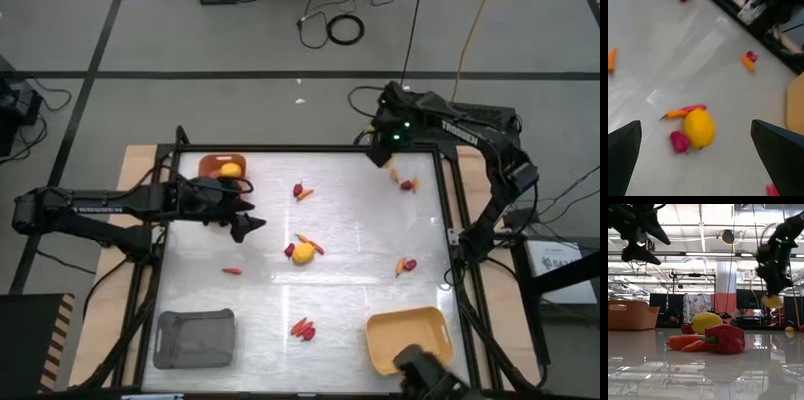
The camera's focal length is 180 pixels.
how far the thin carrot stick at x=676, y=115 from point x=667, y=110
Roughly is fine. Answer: 20 mm
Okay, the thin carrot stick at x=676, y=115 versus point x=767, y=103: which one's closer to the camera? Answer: the thin carrot stick at x=676, y=115
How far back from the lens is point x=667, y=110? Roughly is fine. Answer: 316 mm
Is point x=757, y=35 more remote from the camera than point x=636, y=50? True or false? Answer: true
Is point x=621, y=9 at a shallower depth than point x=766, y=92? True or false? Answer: true
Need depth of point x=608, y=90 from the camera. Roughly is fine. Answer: 271 mm
